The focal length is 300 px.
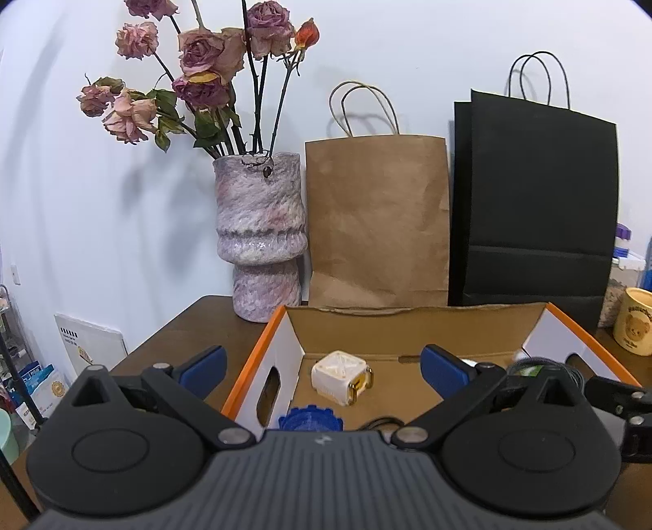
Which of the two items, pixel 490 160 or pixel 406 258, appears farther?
pixel 406 258

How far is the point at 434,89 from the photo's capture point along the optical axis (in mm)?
382

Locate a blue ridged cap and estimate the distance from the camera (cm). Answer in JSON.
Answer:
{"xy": [312, 418], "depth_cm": 22.5}

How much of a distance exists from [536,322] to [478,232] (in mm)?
135

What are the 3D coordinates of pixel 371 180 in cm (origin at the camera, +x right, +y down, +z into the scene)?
(6.3, -12.3, 39.3)

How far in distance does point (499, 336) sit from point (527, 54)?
45.8cm

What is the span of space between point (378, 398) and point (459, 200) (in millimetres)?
277

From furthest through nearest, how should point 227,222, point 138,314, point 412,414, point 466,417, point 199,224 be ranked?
point 138,314 > point 199,224 > point 227,222 > point 412,414 > point 466,417

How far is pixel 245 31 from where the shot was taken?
240 mm

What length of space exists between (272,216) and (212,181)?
0.663 ft

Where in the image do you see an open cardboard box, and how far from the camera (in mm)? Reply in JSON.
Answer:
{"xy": [408, 322], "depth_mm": 320}

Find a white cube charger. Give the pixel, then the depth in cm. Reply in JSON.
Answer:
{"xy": [340, 377], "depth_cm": 26.1}

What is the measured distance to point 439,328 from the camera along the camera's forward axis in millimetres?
318

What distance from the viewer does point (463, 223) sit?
0.362 metres

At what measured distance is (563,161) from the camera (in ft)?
0.925

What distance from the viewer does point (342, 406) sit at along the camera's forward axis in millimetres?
265

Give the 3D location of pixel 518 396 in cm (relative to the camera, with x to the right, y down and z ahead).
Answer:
(6.2, 4.0, 7.7)

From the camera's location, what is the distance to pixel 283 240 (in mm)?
393

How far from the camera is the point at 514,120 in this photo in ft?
0.944

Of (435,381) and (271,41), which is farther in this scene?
(271,41)

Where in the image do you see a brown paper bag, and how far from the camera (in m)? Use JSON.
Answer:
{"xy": [377, 220], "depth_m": 0.400}
